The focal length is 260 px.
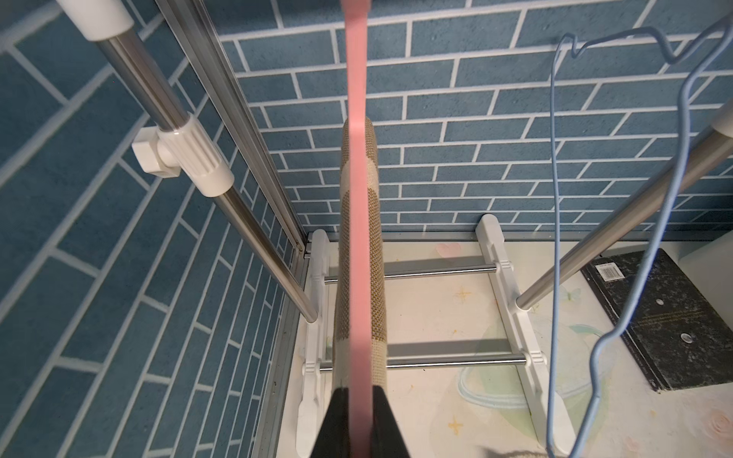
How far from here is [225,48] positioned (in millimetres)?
335

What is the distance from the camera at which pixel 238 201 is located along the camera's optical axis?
22.2cm

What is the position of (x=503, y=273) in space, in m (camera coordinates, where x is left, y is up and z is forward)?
(-0.275, -0.050, 0.483)

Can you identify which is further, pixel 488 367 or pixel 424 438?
pixel 488 367

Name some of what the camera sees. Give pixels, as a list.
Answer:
- pink plastic clothes hanger (358, 118)

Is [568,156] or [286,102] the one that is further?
[568,156]

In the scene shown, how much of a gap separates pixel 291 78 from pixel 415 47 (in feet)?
0.564

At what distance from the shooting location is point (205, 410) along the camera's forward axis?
34.6 centimetres

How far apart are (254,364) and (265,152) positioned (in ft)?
1.175

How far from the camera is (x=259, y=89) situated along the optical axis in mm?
377

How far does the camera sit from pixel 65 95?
0.661 ft

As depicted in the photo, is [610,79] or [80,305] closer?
[80,305]

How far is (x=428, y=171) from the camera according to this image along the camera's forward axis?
481 millimetres

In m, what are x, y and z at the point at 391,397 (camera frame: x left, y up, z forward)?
(-0.057, -0.242, 0.436)

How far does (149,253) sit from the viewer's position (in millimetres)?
266

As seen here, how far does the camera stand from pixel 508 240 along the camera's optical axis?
0.568 meters

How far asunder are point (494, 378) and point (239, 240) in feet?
1.578

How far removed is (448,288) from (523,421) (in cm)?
22.6
